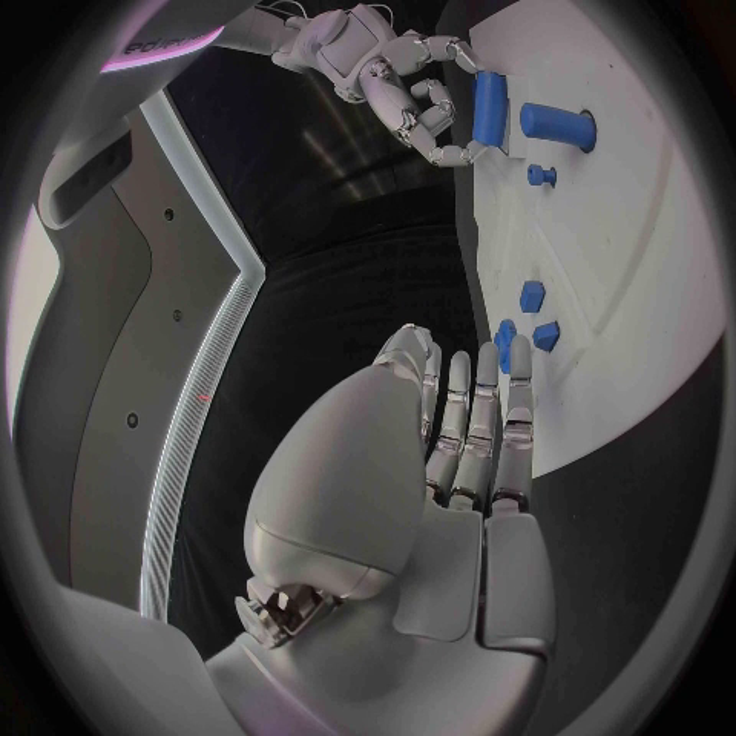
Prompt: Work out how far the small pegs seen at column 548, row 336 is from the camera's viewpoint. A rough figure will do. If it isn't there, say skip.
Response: approx. 5 inches

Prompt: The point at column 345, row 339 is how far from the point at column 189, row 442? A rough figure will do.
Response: approx. 46 inches

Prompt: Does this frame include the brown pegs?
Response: nope

